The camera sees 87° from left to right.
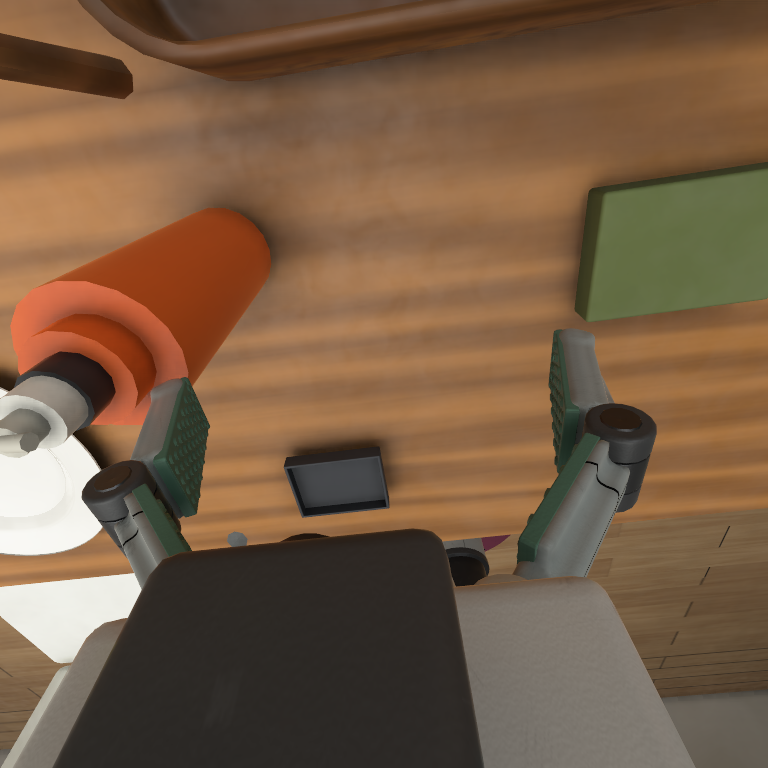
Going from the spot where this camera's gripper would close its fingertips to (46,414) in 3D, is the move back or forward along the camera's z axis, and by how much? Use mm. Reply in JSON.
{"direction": "back", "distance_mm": 27}

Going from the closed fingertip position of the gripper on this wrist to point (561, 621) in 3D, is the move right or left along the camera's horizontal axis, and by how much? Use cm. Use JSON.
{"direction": "right", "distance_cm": 2.8}

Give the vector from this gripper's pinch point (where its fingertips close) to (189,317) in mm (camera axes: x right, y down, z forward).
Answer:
(-79, -28, 19)

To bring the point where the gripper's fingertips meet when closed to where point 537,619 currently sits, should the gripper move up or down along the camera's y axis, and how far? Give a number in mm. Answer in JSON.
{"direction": "down", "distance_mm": 32}

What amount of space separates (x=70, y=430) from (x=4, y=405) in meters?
0.019

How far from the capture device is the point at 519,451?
1.404 feet

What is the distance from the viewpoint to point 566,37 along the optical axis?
0.249m

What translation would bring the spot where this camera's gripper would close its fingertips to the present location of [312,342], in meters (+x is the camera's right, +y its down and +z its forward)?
(-0.057, -0.035, 0.197)

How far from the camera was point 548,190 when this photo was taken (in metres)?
0.294

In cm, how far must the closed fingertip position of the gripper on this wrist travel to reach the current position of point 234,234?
16.3

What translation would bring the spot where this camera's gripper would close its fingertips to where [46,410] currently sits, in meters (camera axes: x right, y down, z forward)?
(-0.102, 0.010, -0.028)

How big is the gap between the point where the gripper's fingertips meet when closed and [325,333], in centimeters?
20.3

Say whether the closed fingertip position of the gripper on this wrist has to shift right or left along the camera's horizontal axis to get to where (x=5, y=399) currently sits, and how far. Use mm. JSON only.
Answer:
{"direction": "left", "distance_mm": 113}

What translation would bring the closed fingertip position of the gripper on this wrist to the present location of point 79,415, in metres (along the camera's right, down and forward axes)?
(-0.099, 0.012, -0.019)

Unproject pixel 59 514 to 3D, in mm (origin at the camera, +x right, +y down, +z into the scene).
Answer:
(-359, 144, 450)

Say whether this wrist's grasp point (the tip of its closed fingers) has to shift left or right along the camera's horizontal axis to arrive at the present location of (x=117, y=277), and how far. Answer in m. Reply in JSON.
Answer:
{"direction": "left", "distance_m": 0.099}

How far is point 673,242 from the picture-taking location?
290 millimetres

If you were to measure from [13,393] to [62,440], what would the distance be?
2.0 centimetres

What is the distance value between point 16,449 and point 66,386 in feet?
0.083

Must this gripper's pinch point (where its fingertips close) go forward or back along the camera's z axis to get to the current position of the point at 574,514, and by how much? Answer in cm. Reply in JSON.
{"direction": "back", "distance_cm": 7.4}
